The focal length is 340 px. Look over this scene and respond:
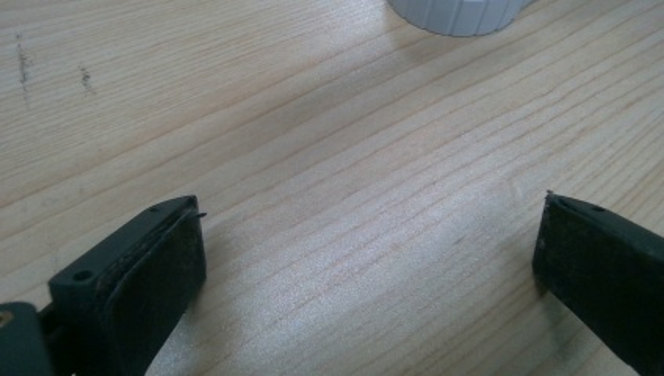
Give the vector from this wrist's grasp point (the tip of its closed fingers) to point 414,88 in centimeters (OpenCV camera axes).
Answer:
(2.0, -4.4, 1.0)

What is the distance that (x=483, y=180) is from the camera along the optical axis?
10.7 cm

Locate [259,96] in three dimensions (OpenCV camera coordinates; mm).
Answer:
(-26, -33, 123)

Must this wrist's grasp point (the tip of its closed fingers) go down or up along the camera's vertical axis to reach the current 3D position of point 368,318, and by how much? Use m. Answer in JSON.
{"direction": "down", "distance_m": 0.027}

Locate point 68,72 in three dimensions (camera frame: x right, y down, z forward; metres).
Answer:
(-0.101, -0.044, 0.128)

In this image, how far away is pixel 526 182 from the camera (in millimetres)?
106

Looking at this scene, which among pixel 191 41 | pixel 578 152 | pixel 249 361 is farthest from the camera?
pixel 191 41

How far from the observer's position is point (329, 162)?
110 mm

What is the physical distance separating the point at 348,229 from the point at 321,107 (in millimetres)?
46

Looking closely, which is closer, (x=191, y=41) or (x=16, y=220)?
(x=16, y=220)

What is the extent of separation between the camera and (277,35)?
0.448ft

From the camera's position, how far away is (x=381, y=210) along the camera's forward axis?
102 mm

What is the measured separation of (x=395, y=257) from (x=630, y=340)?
51mm

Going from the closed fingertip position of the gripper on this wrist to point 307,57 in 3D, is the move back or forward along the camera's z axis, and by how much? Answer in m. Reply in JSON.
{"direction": "forward", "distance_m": 0.018}

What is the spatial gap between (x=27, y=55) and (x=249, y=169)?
0.350ft

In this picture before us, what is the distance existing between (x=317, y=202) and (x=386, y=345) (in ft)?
0.143

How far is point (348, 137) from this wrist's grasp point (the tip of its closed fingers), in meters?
0.025

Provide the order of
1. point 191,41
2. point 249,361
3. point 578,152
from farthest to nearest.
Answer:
point 191,41, point 578,152, point 249,361

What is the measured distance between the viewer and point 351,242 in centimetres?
9.8

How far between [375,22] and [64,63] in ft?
0.404

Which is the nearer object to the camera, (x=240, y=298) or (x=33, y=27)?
(x=240, y=298)

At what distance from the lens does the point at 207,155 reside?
11.2 centimetres

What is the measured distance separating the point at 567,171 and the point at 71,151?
0.534 ft

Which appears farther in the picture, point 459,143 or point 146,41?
point 146,41

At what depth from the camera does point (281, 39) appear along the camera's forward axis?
0.135 metres

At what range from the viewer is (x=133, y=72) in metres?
0.128

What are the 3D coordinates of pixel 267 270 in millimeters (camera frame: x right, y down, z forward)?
(-18, 23, 95)
